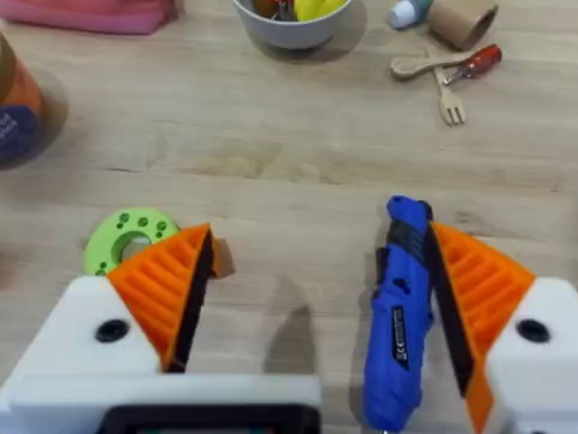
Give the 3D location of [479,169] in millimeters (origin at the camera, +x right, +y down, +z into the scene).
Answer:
(200, -50, 452)

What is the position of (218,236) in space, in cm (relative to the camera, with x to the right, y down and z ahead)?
(-6.9, 2.0, 44.0)

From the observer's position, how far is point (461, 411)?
14.45 inches

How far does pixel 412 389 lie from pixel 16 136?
448mm

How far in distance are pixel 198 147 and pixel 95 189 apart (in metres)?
0.11

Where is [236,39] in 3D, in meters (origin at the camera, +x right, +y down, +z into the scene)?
(-0.063, -0.216, 0.537)

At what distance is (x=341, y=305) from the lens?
0.41 m

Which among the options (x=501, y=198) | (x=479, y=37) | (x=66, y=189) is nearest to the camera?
(x=501, y=198)

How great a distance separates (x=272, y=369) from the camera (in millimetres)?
390

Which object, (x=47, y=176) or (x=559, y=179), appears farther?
(x=47, y=176)

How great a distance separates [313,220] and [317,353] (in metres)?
0.13

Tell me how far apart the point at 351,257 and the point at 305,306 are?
0.212 ft

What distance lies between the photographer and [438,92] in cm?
49.2

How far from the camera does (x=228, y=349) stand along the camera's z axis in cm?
39.9

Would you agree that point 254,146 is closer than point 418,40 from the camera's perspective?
Yes

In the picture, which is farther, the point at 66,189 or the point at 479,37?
the point at 479,37

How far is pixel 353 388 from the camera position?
14.96 inches

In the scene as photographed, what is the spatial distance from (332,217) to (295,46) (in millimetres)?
204

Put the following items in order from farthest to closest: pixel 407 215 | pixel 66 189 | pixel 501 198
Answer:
pixel 66 189, pixel 501 198, pixel 407 215

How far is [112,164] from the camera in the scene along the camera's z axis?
479 mm

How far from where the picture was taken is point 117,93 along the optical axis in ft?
1.69

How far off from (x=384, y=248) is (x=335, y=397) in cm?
13.5

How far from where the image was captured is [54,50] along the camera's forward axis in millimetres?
545
